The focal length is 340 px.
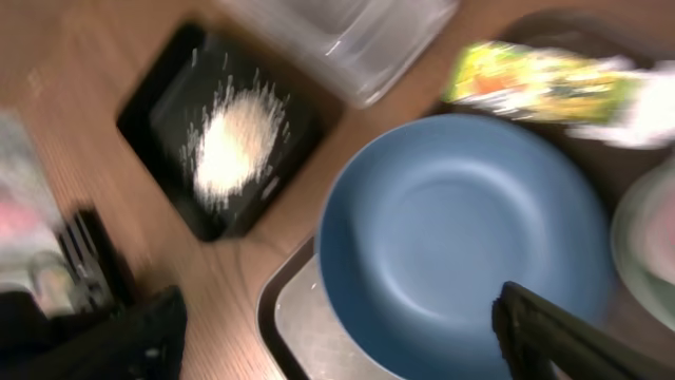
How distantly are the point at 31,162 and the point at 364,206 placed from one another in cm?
64.8

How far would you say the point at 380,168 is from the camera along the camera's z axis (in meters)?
0.305

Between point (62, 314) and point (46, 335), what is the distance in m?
0.056

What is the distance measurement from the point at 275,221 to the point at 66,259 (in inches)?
13.66

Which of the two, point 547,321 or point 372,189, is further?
point 372,189

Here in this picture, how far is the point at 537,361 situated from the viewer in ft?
0.257

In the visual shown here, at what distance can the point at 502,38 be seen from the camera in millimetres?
312

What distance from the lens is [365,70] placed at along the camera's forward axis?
14.03 inches

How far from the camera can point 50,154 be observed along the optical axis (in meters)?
0.589

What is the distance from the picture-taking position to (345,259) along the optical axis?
12.11 inches

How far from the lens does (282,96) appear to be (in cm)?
40.0

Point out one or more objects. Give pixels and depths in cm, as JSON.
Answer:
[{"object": "plate", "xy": [463, 232], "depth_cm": 29.2}]

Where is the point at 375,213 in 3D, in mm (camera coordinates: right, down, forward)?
(39, 24, 321)

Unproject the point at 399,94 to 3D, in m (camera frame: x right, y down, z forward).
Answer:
(0.065, -0.094, 0.344)

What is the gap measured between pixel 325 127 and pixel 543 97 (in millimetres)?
203

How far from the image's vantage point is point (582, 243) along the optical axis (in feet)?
0.839

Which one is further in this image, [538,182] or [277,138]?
[277,138]
